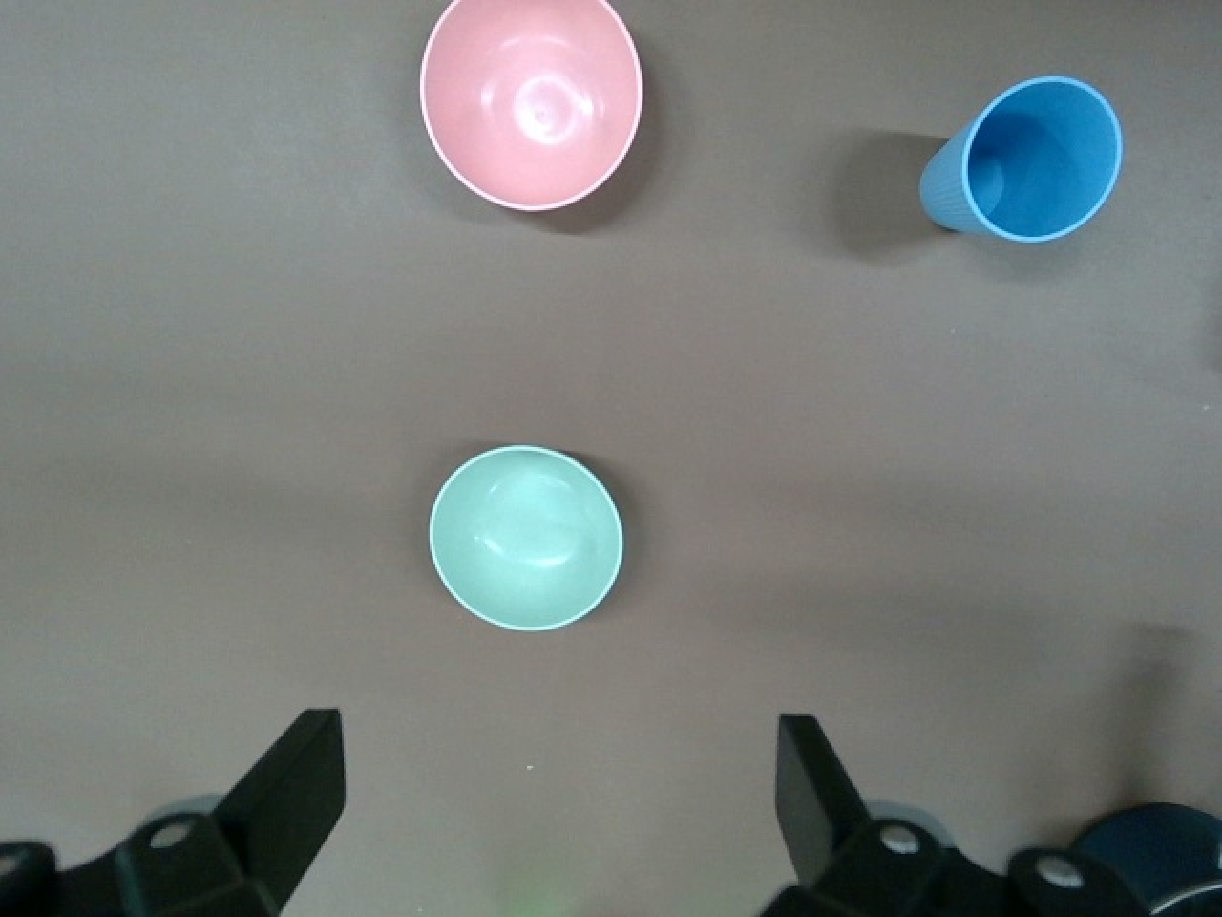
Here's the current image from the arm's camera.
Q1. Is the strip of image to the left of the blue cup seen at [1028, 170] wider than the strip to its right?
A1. yes

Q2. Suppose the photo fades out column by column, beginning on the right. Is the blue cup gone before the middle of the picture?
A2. yes

